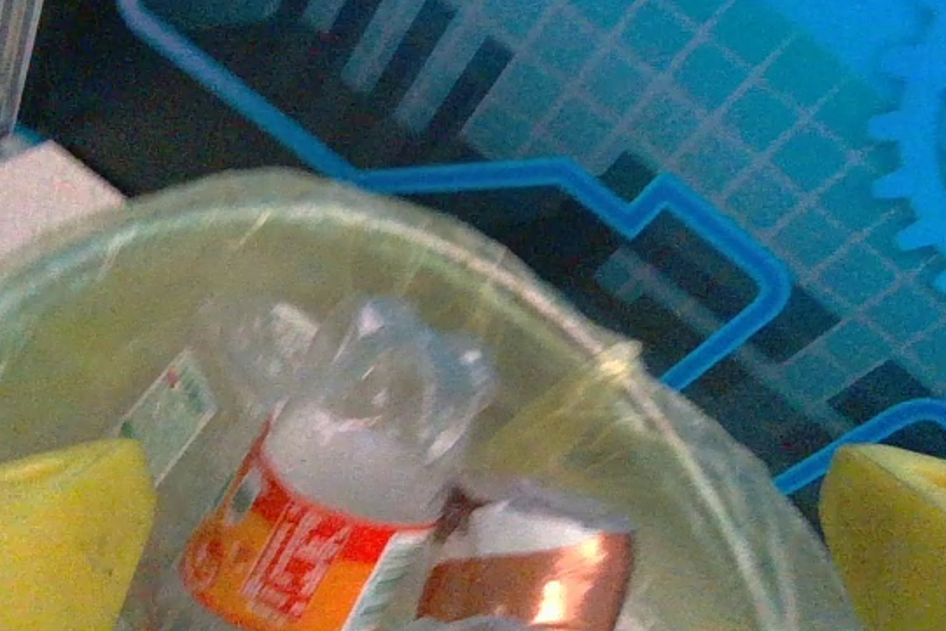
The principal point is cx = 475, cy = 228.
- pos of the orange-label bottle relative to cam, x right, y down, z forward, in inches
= (-1.8, 3.4, 6.7)
